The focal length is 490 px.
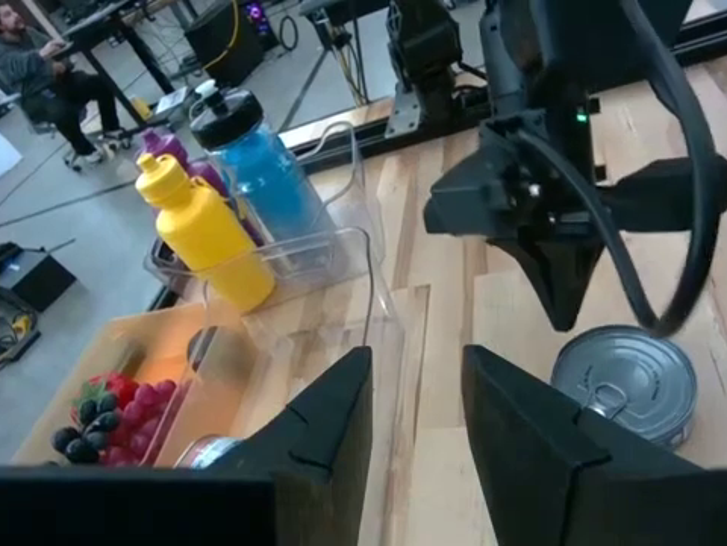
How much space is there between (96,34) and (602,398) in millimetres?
4757

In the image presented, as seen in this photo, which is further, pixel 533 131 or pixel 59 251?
pixel 59 251

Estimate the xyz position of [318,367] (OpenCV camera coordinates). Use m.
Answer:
(-0.042, 0.090, 0.467)

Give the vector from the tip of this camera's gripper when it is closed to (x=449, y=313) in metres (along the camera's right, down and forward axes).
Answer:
(0.066, 0.017, 0.339)

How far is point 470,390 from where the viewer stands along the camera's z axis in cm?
9.9

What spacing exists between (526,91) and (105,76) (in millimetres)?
4863

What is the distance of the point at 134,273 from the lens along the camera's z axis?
2.793 meters

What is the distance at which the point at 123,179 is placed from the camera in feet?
13.277

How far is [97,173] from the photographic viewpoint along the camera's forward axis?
14.609ft

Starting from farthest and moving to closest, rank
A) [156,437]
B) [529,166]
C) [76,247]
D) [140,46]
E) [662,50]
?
[140,46] > [76,247] > [156,437] > [529,166] > [662,50]

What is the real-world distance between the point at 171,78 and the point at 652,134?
503.2cm

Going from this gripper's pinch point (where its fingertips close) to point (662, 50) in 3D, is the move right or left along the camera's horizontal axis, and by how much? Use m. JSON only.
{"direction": "right", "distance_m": 0.104}

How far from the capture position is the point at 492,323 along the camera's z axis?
1.375 feet

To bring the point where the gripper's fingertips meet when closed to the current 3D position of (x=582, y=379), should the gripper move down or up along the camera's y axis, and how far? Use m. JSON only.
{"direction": "down", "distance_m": 0.051}

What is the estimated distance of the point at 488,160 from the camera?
0.894 feet

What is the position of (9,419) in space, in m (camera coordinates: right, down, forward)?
(-1.603, 0.664, 2.238)

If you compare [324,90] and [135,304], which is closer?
[135,304]

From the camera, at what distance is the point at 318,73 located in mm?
3962

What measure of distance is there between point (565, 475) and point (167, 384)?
1.572ft

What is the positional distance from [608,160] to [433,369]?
294 mm

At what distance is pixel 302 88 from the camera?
3.878 meters

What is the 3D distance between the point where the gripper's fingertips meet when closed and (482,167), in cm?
18.6

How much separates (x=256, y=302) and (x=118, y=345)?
0.169 m

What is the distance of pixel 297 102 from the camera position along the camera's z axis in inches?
145.66

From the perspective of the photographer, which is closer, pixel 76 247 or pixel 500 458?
pixel 500 458

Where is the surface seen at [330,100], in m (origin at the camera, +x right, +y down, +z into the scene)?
(-0.223, -1.194, 3.424)

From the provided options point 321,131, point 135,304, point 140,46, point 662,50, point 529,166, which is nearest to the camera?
point 662,50
